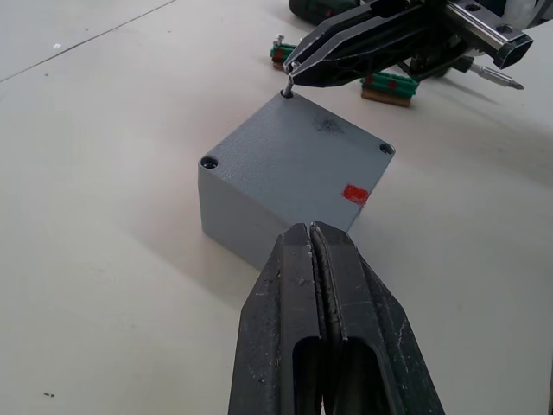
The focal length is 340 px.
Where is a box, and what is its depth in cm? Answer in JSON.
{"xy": [290, 178], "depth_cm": 15.6}
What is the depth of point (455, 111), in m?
0.303
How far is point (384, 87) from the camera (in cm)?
28.5
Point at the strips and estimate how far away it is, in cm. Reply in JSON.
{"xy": [394, 86], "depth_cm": 28.5}
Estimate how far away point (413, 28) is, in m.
0.161
